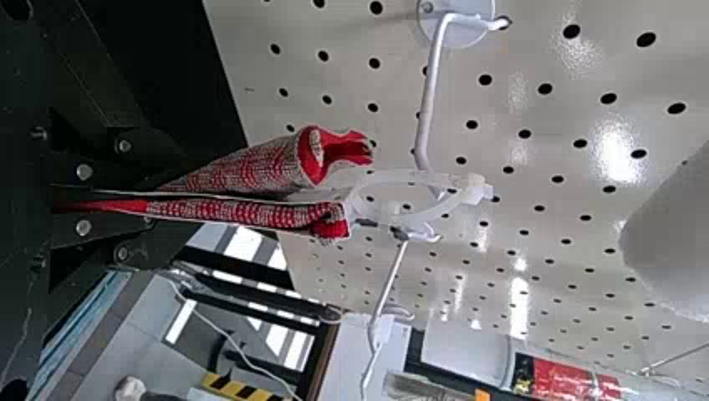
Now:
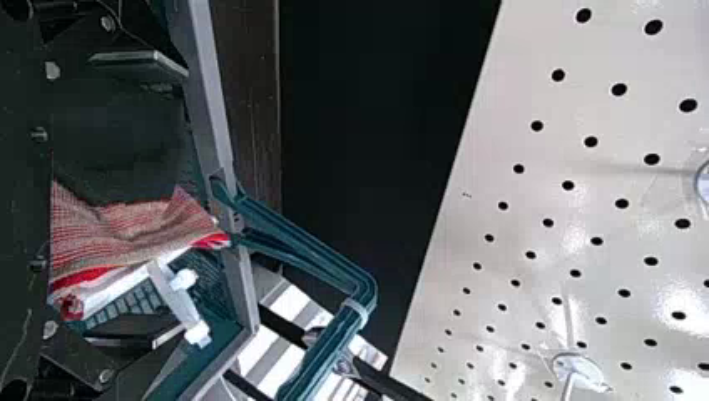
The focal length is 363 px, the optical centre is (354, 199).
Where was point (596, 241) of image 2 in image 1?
[372, 108]
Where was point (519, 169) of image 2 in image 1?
[276, 49]
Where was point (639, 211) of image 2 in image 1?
[391, 67]
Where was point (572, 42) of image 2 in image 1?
out of view
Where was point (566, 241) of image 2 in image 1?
[350, 114]
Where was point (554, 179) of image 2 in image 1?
[309, 52]
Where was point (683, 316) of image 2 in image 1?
[464, 160]
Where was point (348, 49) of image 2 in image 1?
out of view
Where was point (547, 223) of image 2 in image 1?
[327, 100]
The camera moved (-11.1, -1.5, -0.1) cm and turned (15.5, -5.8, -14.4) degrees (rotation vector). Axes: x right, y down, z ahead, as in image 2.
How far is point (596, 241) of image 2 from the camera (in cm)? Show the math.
Match in image 1: (372, 108)
Lens distortion: small
With the camera's turn undone = (372, 108) rotated by (-15.5, 5.8, 14.4) degrees = (418, 218)
Parallax in x = 418 - 596 = -178 px
Pixels from centre = 418 - 354 = 64 px
Depth = (focal length × move right - pixels from centre × move ahead) / parallax = (363 × (-11.1) - 64 × (-0.1)) / (-178) = (-4029.3 - (-6.4)) / (-178) = -4022.9 / (-178) = 22.6 cm
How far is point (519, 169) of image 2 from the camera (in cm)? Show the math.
Match in image 1: (276, 49)
Lens distortion: small
With the camera's turn undone = (276, 49) rotated by (-15.5, 5.8, 14.4) degrees = (342, 146)
Parallax in x = 342 - 519 = -177 px
Pixels from centre = 342 - 354 = -12 px
Depth = (focal length × move right - pixels from centre × move ahead) / parallax = (363 × (-11.1) - (-12) × (-0.1)) / (-177) = (-4029.3 - 1.2) / (-177) = -4030.5 / (-177) = 22.8 cm
